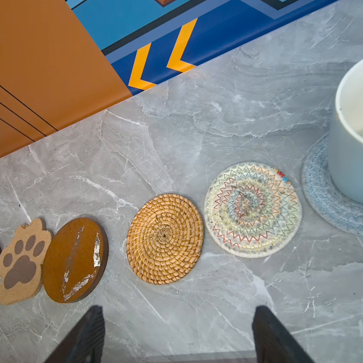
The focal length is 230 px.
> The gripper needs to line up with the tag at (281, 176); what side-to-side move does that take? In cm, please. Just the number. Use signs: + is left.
-11.5
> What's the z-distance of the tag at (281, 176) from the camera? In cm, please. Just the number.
25.6
